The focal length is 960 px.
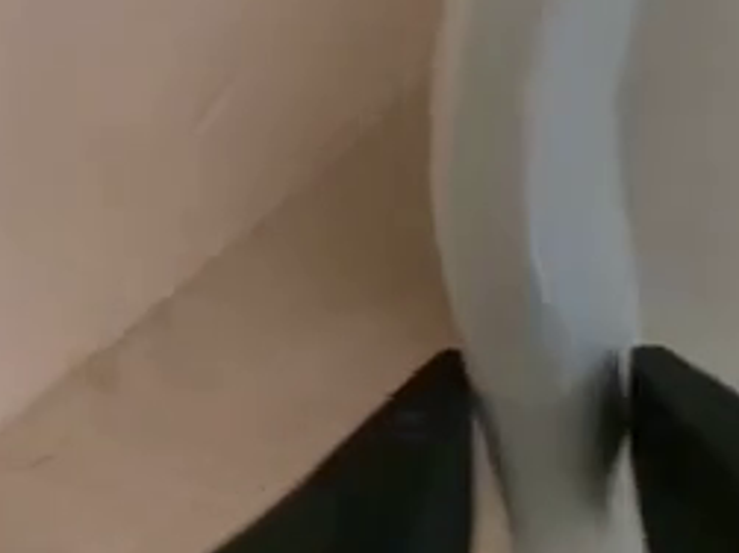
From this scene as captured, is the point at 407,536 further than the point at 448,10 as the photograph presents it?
No

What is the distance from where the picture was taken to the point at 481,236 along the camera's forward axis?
0.106 m

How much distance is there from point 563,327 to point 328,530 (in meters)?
0.050

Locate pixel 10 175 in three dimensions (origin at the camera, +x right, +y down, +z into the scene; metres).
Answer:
(-0.035, -0.010, 0.098)

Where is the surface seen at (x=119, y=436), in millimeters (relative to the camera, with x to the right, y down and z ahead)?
(-28, 18, 111)

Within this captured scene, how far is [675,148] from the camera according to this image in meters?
0.106

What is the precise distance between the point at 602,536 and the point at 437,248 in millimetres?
43

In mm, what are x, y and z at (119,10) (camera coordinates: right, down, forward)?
(-24, -26, 93)

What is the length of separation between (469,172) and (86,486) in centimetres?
5.7

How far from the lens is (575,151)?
10.4 centimetres

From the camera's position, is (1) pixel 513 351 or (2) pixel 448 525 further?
(1) pixel 513 351

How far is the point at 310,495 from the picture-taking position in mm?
72

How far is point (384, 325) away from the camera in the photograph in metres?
0.109

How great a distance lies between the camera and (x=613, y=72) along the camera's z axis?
0.102 metres

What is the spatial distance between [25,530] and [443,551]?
60mm

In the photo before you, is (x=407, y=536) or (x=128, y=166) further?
(x=128, y=166)

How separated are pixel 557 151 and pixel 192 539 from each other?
0.206 feet

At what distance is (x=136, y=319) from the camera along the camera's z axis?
10.6 cm

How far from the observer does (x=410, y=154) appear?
0.336 feet

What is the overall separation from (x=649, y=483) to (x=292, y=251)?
44mm

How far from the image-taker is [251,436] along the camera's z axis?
113 mm
